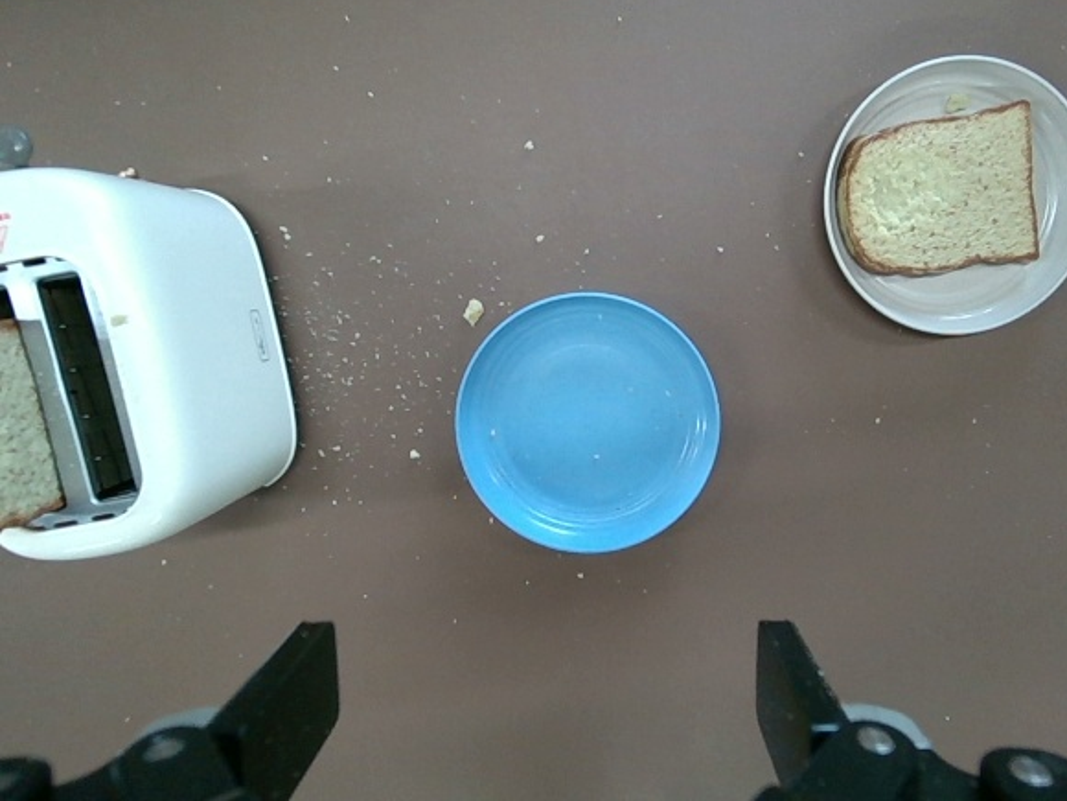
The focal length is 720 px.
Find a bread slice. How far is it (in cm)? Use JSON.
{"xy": [933, 192], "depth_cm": 51.2}
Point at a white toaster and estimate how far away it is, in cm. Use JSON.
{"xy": [133, 280], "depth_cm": 39.1}
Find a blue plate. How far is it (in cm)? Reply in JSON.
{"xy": [585, 422], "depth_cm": 55.1}
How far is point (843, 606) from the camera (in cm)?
57.2
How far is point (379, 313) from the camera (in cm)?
54.9
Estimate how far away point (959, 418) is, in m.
0.553
